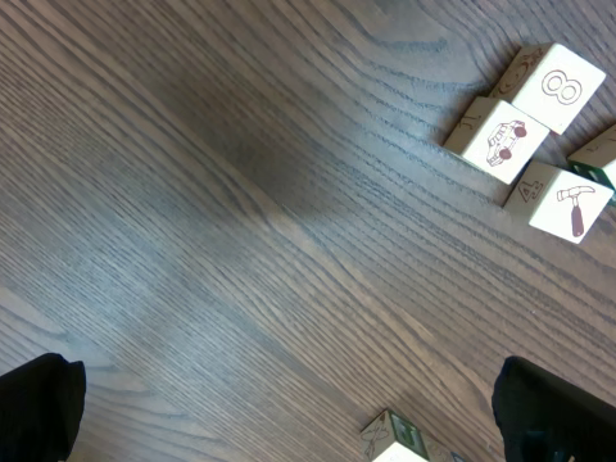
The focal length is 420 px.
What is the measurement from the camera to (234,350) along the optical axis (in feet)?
0.900

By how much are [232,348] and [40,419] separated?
0.657 ft

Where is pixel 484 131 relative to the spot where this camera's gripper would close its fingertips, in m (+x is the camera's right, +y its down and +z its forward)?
(0.091, -0.081, 0.107)

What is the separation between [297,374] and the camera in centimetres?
28.2

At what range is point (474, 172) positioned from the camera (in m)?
0.240

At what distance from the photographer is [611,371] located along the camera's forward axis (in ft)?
0.951

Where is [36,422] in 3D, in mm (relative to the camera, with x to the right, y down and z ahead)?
(-53, 38, 77)

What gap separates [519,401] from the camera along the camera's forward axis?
0.089 metres

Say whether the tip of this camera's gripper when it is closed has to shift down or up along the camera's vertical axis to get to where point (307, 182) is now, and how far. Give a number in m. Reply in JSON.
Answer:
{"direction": "up", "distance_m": 0.061}

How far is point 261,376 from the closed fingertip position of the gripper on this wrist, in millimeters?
200

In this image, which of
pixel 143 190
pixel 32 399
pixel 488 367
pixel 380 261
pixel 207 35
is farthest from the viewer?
pixel 488 367

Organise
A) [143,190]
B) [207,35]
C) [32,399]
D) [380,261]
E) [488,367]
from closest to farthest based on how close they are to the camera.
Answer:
1. [32,399]
2. [207,35]
3. [143,190]
4. [380,261]
5. [488,367]

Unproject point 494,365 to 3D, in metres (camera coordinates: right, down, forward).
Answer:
(0.123, 0.089, 0.285)

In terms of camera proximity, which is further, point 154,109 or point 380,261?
point 380,261

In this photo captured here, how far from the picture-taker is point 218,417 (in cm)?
29.3

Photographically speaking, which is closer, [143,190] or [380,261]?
[143,190]

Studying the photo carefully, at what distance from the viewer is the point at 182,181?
23.4 centimetres

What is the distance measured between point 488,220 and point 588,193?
50mm

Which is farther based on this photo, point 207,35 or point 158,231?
point 158,231

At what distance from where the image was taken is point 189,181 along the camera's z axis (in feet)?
0.769

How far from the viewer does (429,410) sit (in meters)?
0.297

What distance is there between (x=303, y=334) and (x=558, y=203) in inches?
6.33

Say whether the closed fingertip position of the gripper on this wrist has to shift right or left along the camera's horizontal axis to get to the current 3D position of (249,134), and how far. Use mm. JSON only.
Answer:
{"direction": "left", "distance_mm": 24}

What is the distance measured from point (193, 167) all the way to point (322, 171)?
73 millimetres

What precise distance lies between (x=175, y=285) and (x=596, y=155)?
0.242 metres

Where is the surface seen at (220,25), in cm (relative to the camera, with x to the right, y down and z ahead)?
(-4.5, -10.4, 20.8)

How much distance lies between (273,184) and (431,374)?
0.167 meters
